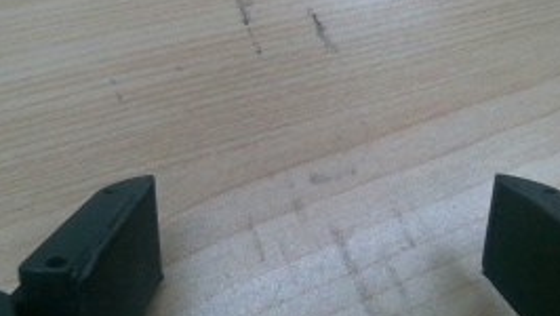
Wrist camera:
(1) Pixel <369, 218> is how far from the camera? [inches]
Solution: ~4.5 inches
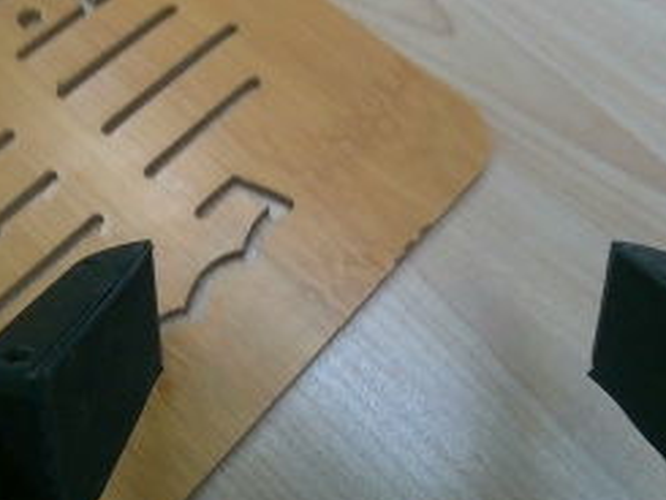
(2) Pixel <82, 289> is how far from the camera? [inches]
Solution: ~2.9 inches
